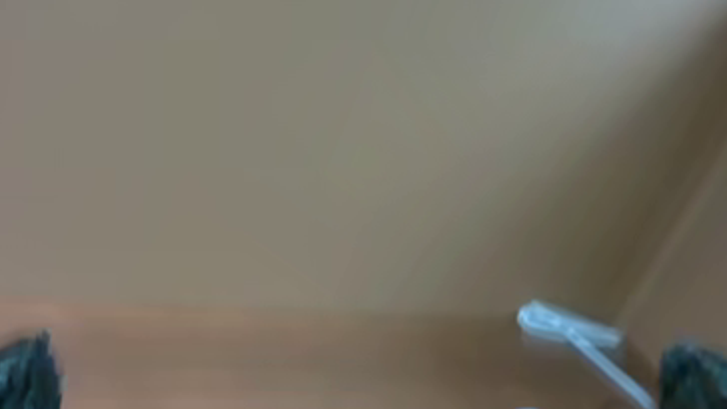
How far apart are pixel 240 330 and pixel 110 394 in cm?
18.8

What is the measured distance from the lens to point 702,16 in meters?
0.868

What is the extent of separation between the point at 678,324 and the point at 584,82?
47.1cm

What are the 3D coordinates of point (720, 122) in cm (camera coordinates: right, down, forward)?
(56.2, -12.9, 99.9)

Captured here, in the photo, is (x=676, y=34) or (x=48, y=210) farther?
(x=676, y=34)

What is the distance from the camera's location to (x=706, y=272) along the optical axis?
1.031 metres

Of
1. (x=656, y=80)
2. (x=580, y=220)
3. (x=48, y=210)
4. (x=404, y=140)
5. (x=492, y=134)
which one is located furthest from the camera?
(x=580, y=220)

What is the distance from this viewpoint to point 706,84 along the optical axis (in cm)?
94.1

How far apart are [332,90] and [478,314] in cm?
46.4

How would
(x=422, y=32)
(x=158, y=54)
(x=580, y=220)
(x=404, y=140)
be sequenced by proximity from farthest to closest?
(x=580, y=220) → (x=404, y=140) → (x=422, y=32) → (x=158, y=54)

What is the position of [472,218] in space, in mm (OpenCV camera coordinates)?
(149, 18, 891)

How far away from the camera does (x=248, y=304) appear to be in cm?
81.7

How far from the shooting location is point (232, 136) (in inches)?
27.13

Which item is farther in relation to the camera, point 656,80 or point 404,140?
point 656,80

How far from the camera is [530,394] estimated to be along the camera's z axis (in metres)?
0.911

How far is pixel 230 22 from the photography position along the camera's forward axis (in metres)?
0.623

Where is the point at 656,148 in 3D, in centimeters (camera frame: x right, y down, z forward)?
(44.4, -8.5, 97.0)

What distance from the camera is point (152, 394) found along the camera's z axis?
66.6cm

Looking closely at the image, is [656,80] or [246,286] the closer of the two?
[246,286]

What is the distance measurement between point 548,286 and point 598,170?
20.7 cm

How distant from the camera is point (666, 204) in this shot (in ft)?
3.447

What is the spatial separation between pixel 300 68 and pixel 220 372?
34.2cm

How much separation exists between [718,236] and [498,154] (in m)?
0.437
